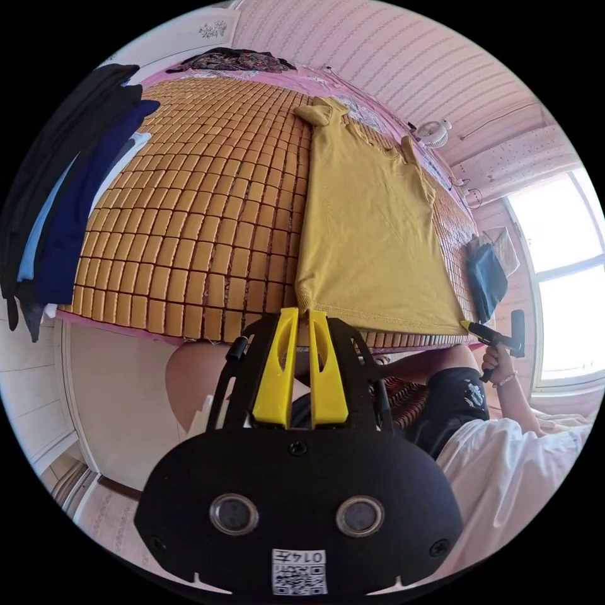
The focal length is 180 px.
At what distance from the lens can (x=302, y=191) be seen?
0.278m

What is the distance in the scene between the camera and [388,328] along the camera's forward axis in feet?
0.992

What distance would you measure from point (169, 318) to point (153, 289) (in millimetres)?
43

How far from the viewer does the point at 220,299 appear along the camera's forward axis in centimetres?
20.9

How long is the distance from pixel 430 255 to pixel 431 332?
0.215m

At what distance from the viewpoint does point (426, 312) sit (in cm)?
36.0

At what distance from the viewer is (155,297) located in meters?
0.176

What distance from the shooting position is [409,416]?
0.342m

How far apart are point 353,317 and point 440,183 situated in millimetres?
1159

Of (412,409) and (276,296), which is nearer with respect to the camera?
(276,296)

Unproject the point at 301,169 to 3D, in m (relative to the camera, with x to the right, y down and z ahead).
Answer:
(-0.009, -0.267, 0.282)

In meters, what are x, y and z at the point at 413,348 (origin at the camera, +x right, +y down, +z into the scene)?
(0.247, 0.091, 0.358)

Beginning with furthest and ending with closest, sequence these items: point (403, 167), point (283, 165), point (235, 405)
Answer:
1. point (403, 167)
2. point (283, 165)
3. point (235, 405)

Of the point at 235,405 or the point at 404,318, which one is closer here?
the point at 235,405

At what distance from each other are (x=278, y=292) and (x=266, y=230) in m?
0.095

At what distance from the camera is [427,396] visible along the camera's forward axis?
0.384 m

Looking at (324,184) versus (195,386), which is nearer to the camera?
(195,386)

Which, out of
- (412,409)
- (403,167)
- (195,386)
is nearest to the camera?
(195,386)

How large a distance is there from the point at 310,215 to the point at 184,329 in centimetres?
24.7

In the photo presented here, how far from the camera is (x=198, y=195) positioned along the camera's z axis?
0.671ft

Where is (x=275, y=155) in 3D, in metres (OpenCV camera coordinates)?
(-0.059, -0.295, 0.266)

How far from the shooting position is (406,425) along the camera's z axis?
325 mm

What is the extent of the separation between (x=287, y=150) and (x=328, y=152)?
95 mm
